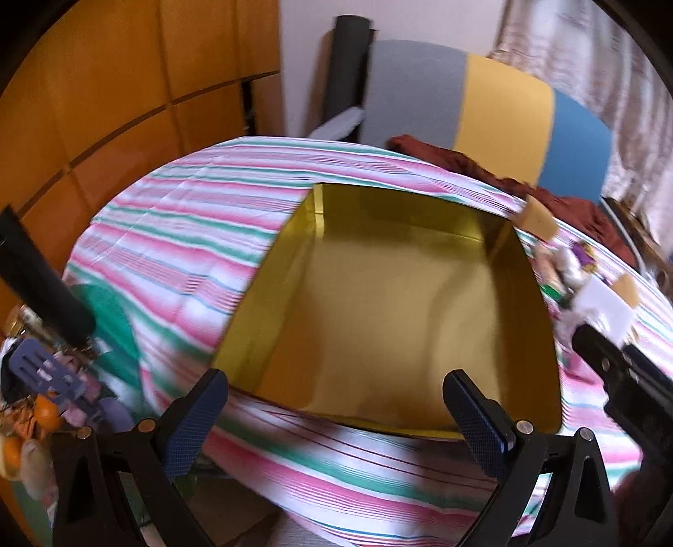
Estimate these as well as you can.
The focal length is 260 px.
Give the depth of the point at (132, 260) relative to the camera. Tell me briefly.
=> The camera is 0.30 m from the point at (132, 260).
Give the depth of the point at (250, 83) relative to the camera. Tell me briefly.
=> The camera is 0.78 m from the point at (250, 83).
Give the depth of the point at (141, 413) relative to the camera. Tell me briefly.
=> The camera is 0.18 m from the point at (141, 413).
